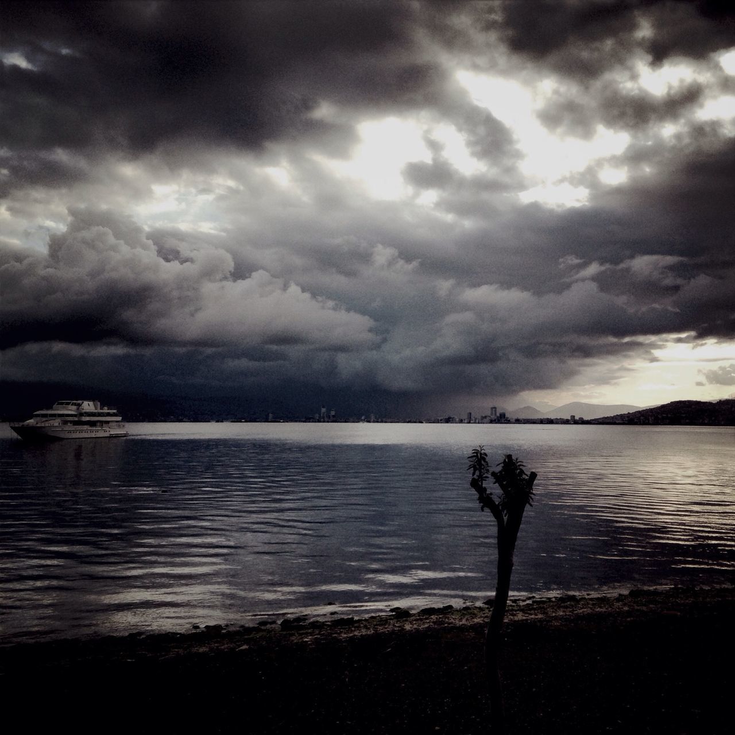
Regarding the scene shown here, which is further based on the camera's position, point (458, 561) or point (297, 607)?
point (458, 561)

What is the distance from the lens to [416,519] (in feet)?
165

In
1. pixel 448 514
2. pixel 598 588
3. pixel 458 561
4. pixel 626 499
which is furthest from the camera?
pixel 626 499

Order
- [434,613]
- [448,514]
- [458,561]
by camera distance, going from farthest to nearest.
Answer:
[448,514] → [458,561] → [434,613]

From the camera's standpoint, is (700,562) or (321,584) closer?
(321,584)

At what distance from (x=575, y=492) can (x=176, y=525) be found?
163 feet

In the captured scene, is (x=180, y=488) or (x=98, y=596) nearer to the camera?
(x=98, y=596)

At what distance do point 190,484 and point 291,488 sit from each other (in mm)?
14923

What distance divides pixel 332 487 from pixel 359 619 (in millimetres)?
52418

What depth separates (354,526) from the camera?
46281 mm

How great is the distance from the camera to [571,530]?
45.1m

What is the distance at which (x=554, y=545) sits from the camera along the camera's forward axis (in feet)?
130

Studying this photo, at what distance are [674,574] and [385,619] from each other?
1937cm

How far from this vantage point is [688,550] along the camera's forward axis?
38188 mm

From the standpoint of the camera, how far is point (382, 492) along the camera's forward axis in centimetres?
7038

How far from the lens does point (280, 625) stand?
22.8 meters

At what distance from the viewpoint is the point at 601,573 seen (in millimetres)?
32094

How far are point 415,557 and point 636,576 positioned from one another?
42.4ft

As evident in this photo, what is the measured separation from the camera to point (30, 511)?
54500 mm

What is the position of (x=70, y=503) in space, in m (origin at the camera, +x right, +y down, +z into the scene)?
(-32.59, 14.92, 60.59)

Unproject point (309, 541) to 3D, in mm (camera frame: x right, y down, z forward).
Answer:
(-4268, 12720, 40375)

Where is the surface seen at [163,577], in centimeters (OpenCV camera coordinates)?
(-1125, 1164, 3048)

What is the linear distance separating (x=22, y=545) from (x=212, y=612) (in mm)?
22344
